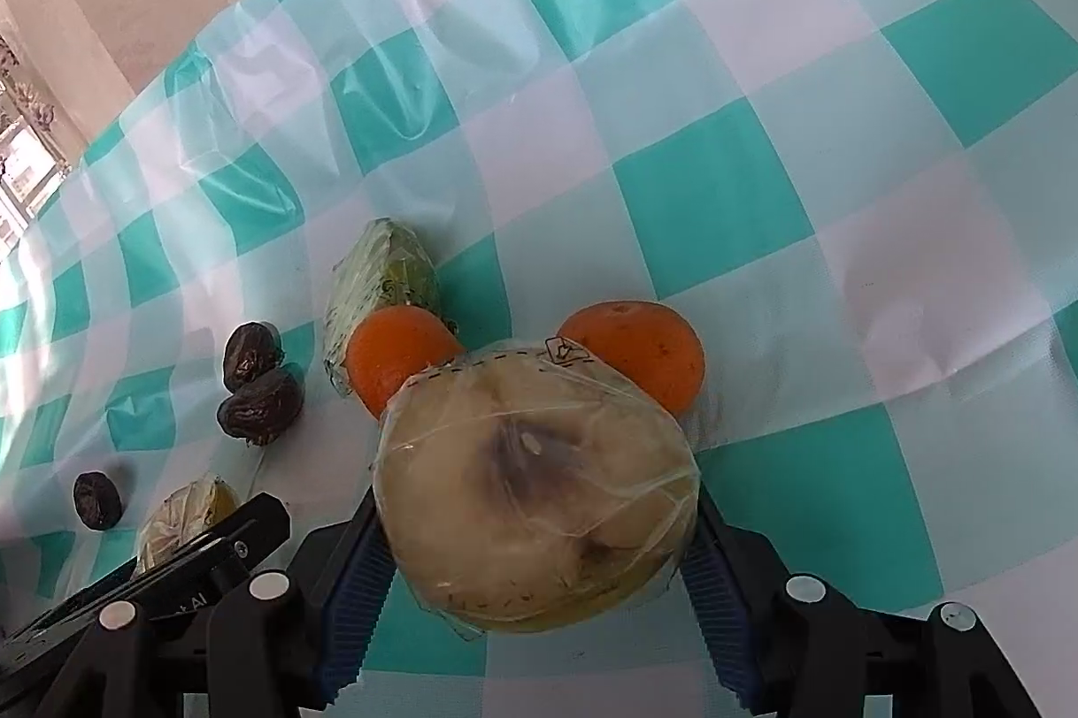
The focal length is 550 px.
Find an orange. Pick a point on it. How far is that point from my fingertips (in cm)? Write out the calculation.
Where the fingertips would meet: pixel (543, 496), depth ≈ 12.9 cm
Orange: pixel (649, 344), depth ≈ 14.1 cm
Forward = object depth − fingertip depth = 14.1 − 12.9 = 1.2 cm
Right of the fingertips ≈ 2.8 cm
Down from the fingertips ≈ -3.7 cm
Distance = √(forward² + right² + down²) = √(1.2² + 2.8² + (-3.7)²) = 4.8 cm
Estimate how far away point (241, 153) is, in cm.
25.6
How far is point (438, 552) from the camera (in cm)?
9.0
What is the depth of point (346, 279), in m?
0.21
